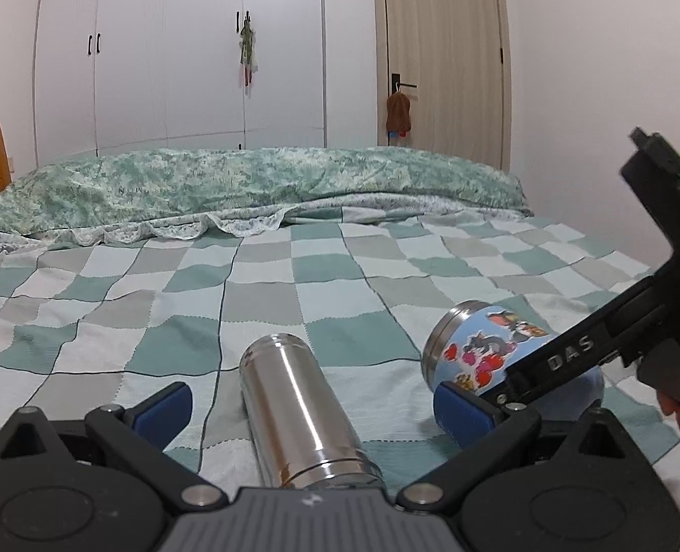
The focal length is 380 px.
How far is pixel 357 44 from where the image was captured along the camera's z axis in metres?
1.828

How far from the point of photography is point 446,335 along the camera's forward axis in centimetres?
24.6

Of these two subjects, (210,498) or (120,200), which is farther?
(120,200)

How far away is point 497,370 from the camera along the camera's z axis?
200mm

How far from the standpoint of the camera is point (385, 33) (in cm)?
183.3

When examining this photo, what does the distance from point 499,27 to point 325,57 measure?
1.215 metres

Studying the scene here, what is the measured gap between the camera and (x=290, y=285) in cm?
52.4

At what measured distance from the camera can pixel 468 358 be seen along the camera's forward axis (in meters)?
0.222

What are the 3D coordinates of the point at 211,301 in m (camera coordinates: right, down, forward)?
(-0.163, 0.032, 0.462)

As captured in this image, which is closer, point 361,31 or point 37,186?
point 37,186

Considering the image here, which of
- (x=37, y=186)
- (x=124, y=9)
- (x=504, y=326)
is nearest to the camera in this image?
(x=504, y=326)

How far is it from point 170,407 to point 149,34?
2210mm

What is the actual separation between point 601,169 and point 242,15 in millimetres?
2028

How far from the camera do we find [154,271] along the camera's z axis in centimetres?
58.0

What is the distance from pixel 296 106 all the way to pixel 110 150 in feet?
3.476

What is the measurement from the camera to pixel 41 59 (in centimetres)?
141.7

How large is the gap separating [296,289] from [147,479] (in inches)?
17.75

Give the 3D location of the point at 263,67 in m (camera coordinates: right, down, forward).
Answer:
(-0.390, -1.120, 1.776)

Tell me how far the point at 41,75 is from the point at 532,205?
308.4cm

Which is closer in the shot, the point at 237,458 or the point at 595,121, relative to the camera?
the point at 237,458

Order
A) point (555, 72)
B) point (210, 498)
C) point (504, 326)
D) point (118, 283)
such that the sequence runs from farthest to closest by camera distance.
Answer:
point (555, 72) > point (118, 283) > point (504, 326) > point (210, 498)

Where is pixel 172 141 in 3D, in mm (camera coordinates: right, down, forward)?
(-888, -732, 1808)

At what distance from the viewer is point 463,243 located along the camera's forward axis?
0.729 meters
